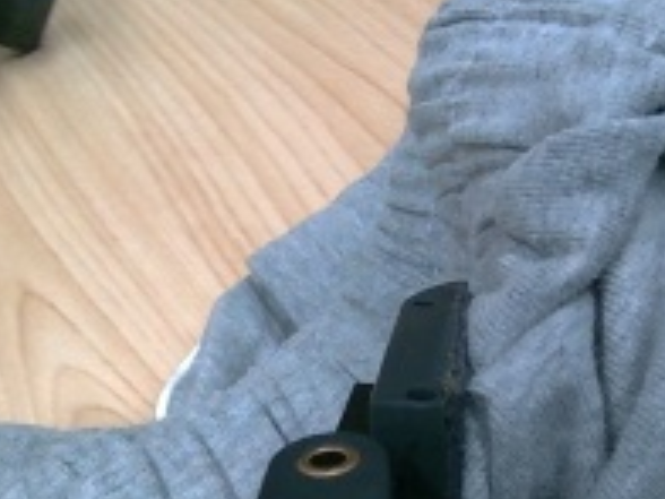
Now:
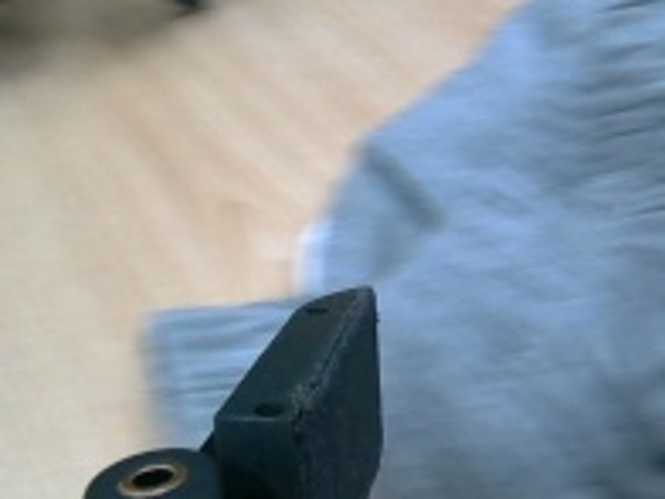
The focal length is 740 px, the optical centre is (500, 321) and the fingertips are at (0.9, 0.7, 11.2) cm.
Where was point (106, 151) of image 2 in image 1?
out of view
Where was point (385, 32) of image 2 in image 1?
[222, 88]
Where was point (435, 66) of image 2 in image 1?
[266, 133]
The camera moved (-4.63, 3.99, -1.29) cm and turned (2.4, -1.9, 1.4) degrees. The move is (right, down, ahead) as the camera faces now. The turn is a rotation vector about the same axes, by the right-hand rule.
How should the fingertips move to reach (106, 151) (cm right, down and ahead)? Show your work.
Same point in image 1: out of view, so can't triangulate
Estimated depth ≈ 24.3 cm
Right of the camera = (x - centre x) × depth / focal length = (106 - 500) × 24.3 / 740 = -12.9 cm
Down from the camera = (y - centre y) × depth / focal length = (151 - 321) × 24.3 / 740 = -5.6 cm
From the fingertips = (right, down, depth) - fingertips = (-12.9, -5.6, 24.3) - (0.9, 0.7, 11.2) = (-13.8, -6.3, 13.1) cm
Would closing now pinch that exact spot? no
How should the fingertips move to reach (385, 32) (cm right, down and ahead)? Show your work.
Same point in image 1: (222, 88)
Lens distortion: small
With the camera's turn undone = (222, 88) rotated by (-2.4, 1.9, -1.4) degrees = (248, 131)
Disparity in x = 248 - 385 = -137 px
Pixels from centre = 248 - 500 = -252 px
Depth = (focal length × move right - pixels from centre × move ahead) / disparity = (740 × (-4.63) - (-252) × (-1.29)) / (-137) = (-3426.2 - 325.08) / (-137) = -3751.28 / (-137) = 27.4 cm
Right of the camera = (x - centre x) × depth / focal length = (385 - 500) × 27.4 / 740 = -4.3 cm
Down from the camera = (y - centre y) × depth / focal length = (32 - 321) × 27.4 / 740 = -10.7 cm
From the fingertips = (right, down, depth) - fingertips = (-4.3, -10.7, 27.4) - (0.9, 0.7, 11.2) = (-5.2, -11.4, 16.2) cm
Would closing now pinch that exact spot? no
